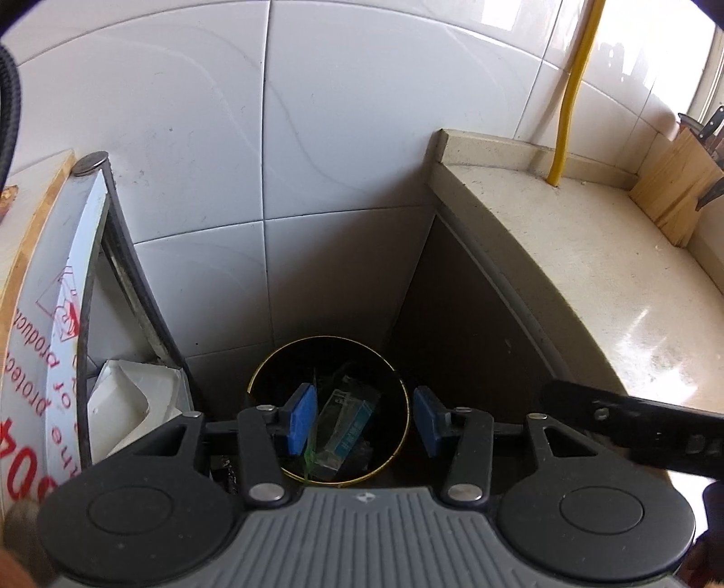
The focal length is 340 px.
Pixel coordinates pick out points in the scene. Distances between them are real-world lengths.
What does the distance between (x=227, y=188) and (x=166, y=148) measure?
81mm

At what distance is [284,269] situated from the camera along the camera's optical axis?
1.429 ft

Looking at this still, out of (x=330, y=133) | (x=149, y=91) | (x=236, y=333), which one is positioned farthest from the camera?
(x=236, y=333)

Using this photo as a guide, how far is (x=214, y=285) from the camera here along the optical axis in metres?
0.41

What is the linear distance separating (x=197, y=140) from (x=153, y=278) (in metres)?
0.19

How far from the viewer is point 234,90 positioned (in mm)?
236

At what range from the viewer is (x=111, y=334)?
1.291 ft

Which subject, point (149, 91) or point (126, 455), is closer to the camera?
point (126, 455)

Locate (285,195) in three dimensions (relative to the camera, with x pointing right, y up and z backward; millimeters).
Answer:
(-87, 132, -350)

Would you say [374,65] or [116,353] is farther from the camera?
[116,353]

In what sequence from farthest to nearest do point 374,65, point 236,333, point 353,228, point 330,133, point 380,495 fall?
point 236,333, point 353,228, point 330,133, point 374,65, point 380,495

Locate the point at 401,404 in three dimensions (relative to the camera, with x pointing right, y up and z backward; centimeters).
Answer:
(5.3, -12.6, -46.8)

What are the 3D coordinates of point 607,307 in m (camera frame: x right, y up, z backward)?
(0.222, 0.007, -0.251)

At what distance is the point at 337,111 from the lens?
29.0 centimetres

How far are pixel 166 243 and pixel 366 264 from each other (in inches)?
10.80

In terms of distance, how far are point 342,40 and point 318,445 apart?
465 millimetres

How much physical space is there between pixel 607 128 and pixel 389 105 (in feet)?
1.38

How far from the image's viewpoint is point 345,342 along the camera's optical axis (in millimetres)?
509

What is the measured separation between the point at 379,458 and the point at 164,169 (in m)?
0.44

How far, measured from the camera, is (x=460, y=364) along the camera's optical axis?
445 mm

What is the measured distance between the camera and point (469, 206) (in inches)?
13.27

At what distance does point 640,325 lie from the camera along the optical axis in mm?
247

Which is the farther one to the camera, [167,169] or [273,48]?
[167,169]
